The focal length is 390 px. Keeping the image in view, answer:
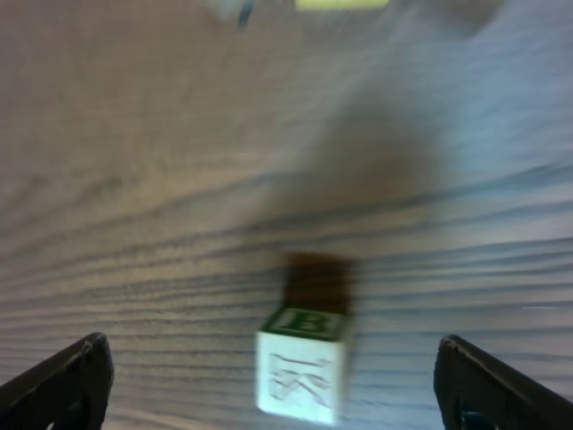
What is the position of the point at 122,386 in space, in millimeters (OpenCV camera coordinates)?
(-85, 88, 196)

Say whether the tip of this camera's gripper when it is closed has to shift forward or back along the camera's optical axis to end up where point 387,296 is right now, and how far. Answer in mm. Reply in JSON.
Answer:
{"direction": "forward", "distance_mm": 59}

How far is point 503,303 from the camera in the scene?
0.14 metres

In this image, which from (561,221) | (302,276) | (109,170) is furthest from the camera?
(109,170)

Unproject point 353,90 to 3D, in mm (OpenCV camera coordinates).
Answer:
(26, -48, 150)

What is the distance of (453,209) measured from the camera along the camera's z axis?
144 mm

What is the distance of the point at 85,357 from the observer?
8.1 cm

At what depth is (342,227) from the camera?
0.513 feet

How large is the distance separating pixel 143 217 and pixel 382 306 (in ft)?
0.38

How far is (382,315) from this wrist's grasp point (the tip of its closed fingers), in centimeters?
7.4

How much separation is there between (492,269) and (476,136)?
0.158 ft

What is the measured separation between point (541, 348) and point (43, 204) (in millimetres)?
233

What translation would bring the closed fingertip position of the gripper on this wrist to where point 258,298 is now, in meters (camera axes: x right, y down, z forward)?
(-0.008, 0.002, 0.075)

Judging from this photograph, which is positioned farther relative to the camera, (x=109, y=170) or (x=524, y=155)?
(x=109, y=170)

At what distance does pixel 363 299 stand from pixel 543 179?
0.08 metres

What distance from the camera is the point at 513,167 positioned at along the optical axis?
13.8cm

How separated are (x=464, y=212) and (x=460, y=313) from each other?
38 mm

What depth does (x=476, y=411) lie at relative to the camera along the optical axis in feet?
0.26

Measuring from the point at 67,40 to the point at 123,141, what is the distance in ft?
0.20

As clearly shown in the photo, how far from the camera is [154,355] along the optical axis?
0.19 metres

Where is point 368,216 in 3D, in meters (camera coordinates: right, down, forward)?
(0.032, 0.001, 0.153)

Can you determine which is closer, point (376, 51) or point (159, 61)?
point (376, 51)

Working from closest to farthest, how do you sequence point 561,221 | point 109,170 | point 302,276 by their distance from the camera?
point 561,221 → point 302,276 → point 109,170

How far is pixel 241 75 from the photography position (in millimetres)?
162

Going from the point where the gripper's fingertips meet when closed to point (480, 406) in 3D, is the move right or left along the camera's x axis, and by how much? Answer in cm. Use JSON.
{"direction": "right", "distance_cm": 4.2}

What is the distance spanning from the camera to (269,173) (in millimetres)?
163

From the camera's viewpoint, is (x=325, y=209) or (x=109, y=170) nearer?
(x=325, y=209)
